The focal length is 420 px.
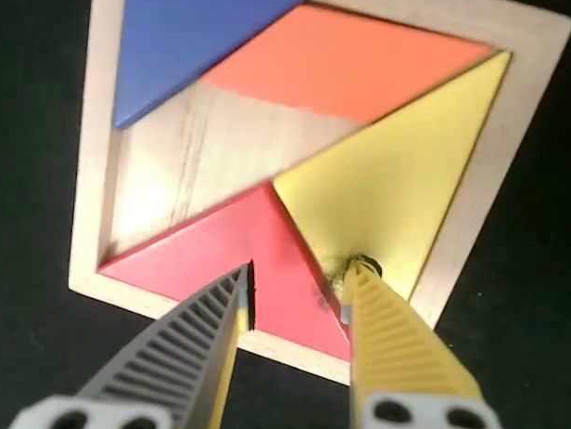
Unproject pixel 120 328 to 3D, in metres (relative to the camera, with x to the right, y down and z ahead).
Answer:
(-0.069, 0.047, 0.175)

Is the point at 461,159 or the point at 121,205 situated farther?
the point at 121,205

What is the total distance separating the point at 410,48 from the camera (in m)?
0.118

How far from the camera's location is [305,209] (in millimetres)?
139

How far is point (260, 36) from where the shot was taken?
125 millimetres

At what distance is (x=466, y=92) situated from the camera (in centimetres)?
11.8

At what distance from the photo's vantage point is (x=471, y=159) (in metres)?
0.123

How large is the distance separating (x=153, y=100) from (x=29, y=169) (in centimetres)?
6.3

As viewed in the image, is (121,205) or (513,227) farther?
(121,205)

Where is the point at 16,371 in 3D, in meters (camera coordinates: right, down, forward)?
(-0.129, 0.075, 0.199)

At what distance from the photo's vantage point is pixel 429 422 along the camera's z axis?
70 millimetres

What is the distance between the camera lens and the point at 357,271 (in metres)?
0.125

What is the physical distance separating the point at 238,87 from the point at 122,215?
2.63 inches

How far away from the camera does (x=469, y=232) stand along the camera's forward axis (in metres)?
0.129

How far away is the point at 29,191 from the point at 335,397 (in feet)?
0.470

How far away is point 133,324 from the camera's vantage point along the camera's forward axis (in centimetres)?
17.3

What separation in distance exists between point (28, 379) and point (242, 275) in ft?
0.481

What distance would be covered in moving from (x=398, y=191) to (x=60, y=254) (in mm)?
135

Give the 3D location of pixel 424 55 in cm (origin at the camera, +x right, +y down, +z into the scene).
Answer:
(3.9, -4.4, 11.7)

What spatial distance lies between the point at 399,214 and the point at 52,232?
134 mm

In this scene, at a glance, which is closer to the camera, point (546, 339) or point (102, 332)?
point (546, 339)
